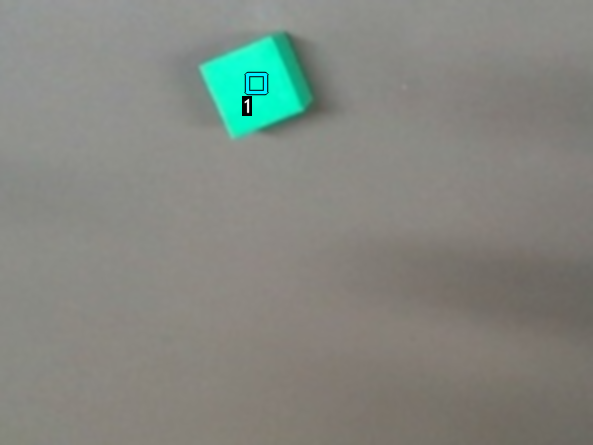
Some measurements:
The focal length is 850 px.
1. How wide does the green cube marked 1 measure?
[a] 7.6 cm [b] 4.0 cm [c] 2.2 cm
[b] 4.0 cm
